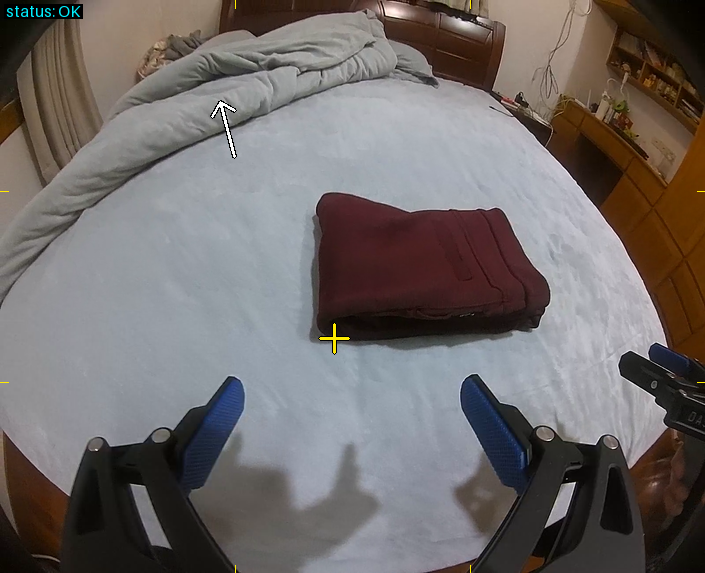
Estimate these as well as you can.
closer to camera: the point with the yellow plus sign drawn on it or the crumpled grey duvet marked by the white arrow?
point with the yellow plus sign drawn on it
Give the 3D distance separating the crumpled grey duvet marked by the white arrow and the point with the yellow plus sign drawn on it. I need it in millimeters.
640
